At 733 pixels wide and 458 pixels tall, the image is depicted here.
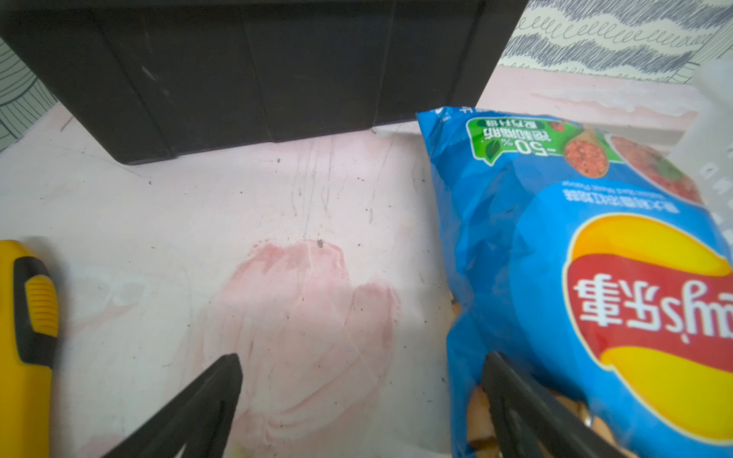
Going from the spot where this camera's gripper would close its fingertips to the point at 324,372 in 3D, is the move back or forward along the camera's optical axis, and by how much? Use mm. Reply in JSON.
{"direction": "forward", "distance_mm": 44}

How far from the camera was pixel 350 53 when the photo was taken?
0.591 feet

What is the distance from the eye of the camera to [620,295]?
0.096m

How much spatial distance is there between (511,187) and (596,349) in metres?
0.070

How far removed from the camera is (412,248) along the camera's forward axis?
185 millimetres

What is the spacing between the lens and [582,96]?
32.6cm

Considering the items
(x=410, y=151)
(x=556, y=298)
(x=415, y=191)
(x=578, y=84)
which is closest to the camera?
(x=556, y=298)

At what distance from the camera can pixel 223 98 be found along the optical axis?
180 mm

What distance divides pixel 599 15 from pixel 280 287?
19.77 inches

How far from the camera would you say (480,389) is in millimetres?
105

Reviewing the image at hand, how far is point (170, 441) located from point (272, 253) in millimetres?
116

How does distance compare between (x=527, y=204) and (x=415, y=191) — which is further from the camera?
(x=415, y=191)

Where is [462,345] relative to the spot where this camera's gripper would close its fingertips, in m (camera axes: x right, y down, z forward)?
(0.048, 0.005, 0.028)

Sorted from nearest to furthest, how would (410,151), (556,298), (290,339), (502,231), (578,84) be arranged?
(556,298) < (502,231) < (290,339) < (410,151) < (578,84)

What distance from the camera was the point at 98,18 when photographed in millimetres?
125

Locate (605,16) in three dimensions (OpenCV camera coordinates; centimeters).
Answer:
(32.3, -25.6, 33.9)

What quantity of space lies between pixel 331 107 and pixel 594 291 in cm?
20.0

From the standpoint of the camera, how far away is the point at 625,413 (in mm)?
79

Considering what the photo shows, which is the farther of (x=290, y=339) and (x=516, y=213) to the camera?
(x=290, y=339)

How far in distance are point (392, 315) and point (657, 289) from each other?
116 mm

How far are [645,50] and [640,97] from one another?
0.319ft

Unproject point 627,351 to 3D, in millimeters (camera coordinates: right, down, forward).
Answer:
(90, 41, 87)

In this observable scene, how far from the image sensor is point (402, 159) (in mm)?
235

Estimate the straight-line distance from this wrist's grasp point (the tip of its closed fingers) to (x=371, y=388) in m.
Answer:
0.052

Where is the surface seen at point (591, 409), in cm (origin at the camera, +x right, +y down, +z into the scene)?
(7.2, 5.4, 8.0)

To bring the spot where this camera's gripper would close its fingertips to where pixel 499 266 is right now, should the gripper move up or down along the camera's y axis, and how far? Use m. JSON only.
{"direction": "up", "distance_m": 0.032}

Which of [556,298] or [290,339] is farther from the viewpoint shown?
[290,339]
